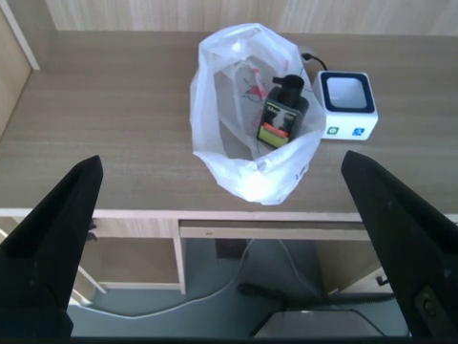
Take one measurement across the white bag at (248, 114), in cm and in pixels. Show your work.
Real span ≈ 21.3 cm
Endpoints: (191, 114), (324, 114)
Span in pixels = 324 − 191 = 133 px
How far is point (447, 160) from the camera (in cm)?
54.7
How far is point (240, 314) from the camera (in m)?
1.03
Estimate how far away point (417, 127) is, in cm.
58.4
